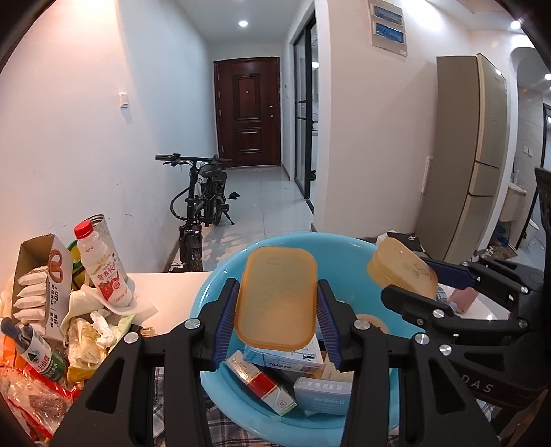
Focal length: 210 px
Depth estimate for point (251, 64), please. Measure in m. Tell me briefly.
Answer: Approximately 2.84 m.
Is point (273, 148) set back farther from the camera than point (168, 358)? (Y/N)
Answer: Y.
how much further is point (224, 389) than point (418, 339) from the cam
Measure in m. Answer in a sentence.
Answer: That's about 0.08 m.
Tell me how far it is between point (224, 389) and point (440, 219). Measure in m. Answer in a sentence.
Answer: It's about 1.83 m.
